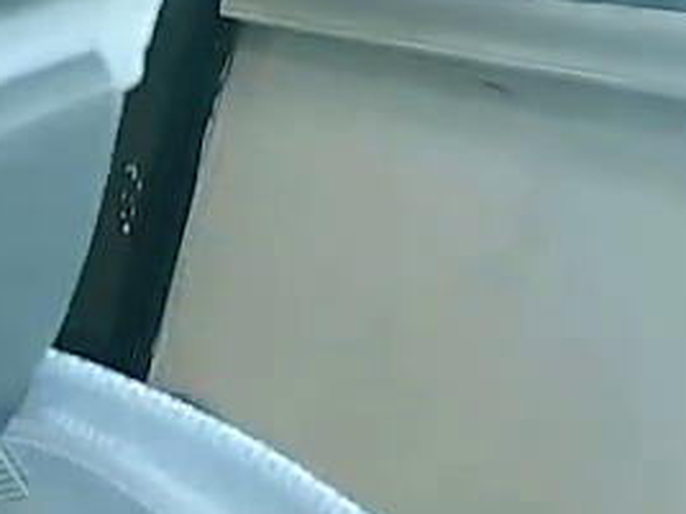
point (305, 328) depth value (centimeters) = 62.6
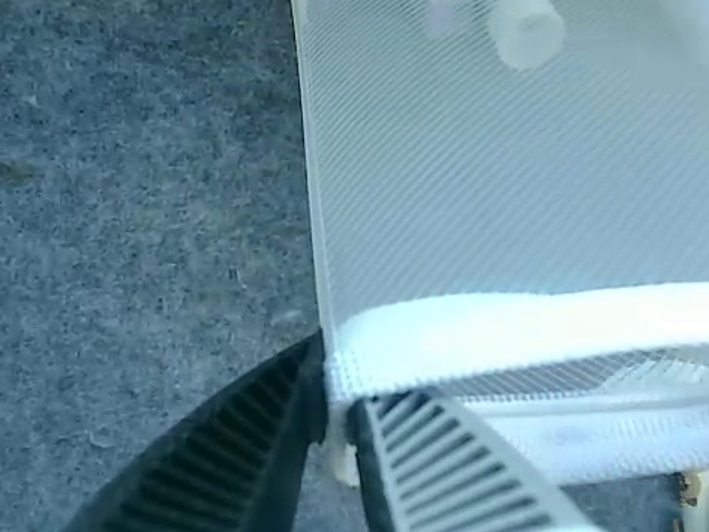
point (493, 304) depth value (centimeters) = 12.7
